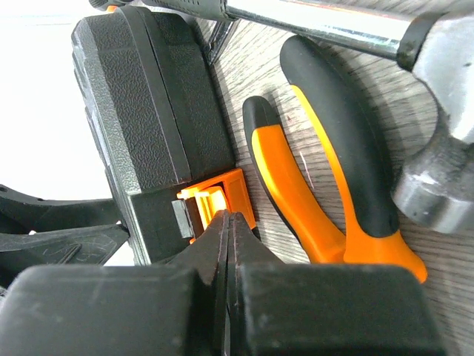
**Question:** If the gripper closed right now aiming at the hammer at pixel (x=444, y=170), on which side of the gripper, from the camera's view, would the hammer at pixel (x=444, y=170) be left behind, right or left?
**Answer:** right

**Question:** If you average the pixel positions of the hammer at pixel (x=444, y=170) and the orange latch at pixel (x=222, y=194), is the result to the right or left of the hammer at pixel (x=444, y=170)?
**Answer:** left

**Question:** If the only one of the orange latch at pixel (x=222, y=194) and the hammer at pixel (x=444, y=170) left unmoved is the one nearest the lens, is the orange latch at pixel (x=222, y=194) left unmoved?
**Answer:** no

